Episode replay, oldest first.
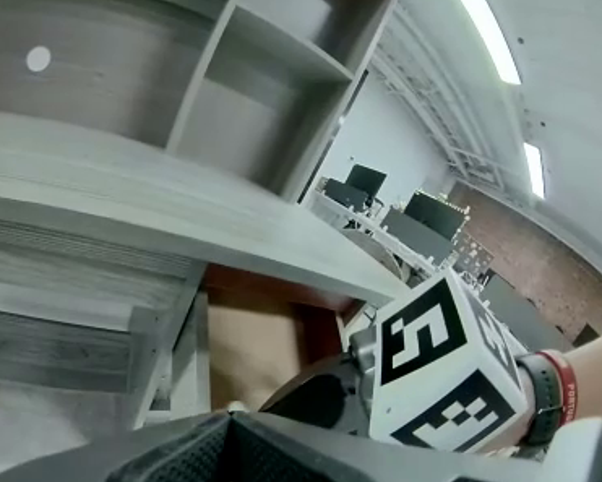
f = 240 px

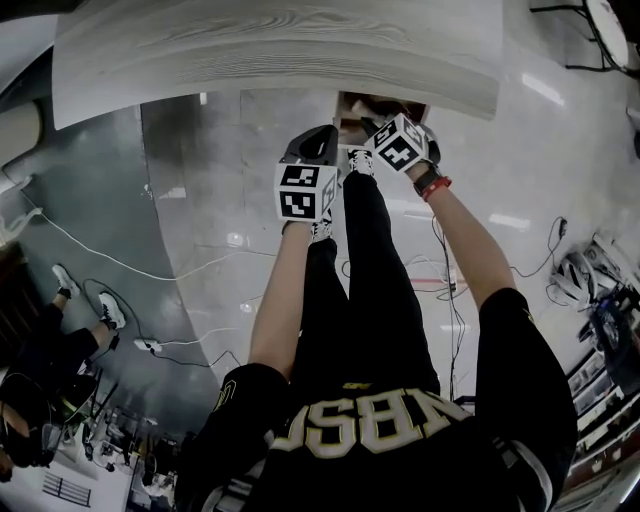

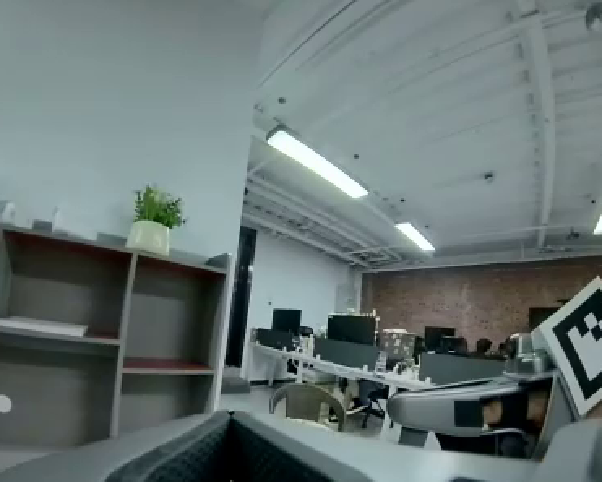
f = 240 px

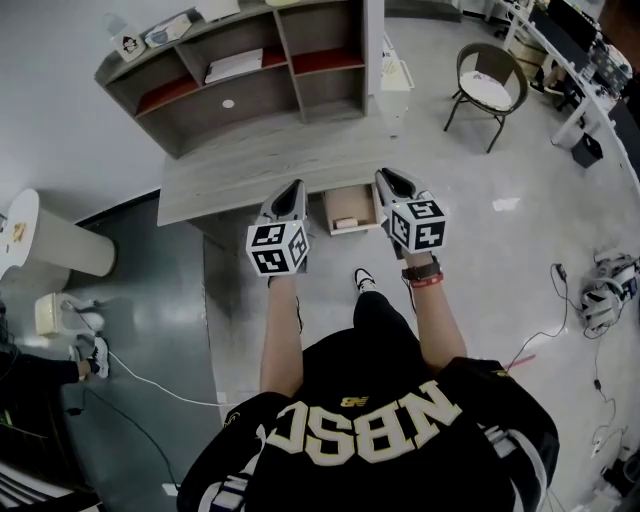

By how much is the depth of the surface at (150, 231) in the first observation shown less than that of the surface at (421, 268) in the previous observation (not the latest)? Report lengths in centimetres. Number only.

522.9

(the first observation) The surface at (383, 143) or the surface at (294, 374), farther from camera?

surface at (383, 143)

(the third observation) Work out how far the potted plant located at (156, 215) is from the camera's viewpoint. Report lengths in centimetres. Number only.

52.5

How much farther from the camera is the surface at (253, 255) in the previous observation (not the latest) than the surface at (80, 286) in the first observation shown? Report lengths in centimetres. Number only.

395.3

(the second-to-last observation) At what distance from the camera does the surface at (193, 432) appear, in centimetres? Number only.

6.8

